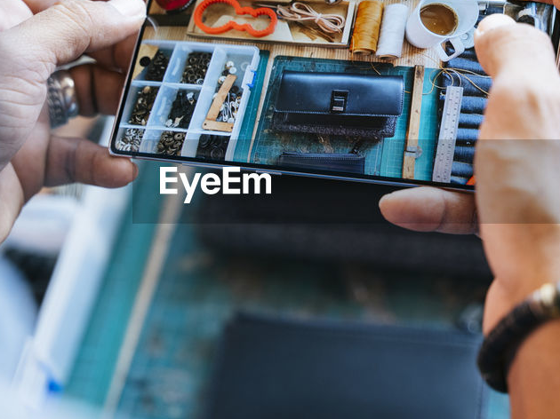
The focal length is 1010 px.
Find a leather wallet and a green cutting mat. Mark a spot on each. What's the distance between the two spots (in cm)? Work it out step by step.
Leather wallet: at (350, 389), depth ≈ 48.6 cm
Green cutting mat: at (384, 299), depth ≈ 52.4 cm
Difference across the image ≈ 4.3 cm
Depth difference = 52.4 - 48.6 = 3.8 cm
Total distance = sqrt(difference across the image^2 + depth difference^2) = sqrt(4.3^2 + 3.8^2) = 5.7 cm
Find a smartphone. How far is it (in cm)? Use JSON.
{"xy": [311, 80], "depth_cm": 36.8}
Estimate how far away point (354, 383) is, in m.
0.49
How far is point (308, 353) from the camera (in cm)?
49.7
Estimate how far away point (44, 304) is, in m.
0.49
